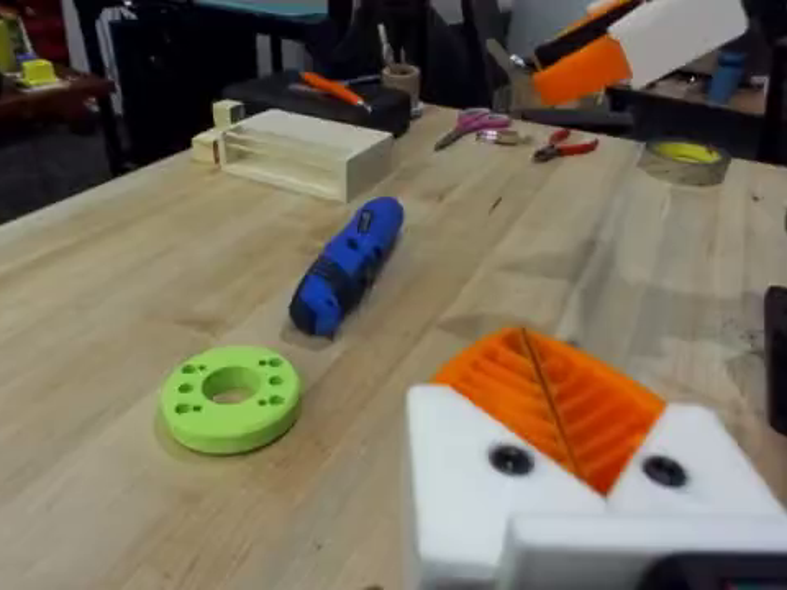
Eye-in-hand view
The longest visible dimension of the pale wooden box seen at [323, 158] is 21.0cm.
